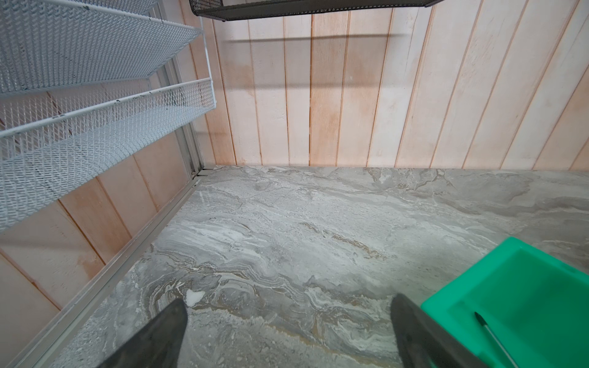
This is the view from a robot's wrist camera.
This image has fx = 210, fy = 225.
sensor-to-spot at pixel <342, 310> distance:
8.4in
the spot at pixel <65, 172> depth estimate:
6.2in
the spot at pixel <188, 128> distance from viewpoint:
17.9in
